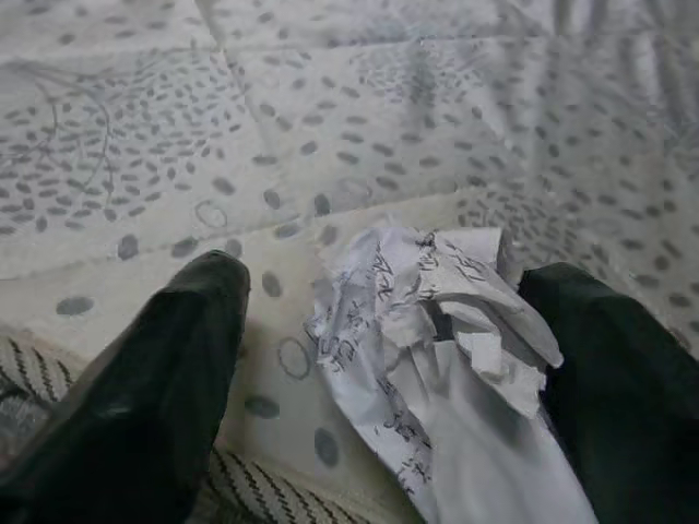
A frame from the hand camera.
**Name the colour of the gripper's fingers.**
Black or very dark green

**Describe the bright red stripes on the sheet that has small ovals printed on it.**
The sheet has no bright red stripes; its printed pattern is grey ovals on a pale background.

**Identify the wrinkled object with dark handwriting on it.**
It is a crumpled piece of paper.

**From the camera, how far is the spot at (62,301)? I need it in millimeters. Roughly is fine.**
111 mm

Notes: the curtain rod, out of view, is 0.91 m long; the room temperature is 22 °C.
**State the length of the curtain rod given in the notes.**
0.91 m

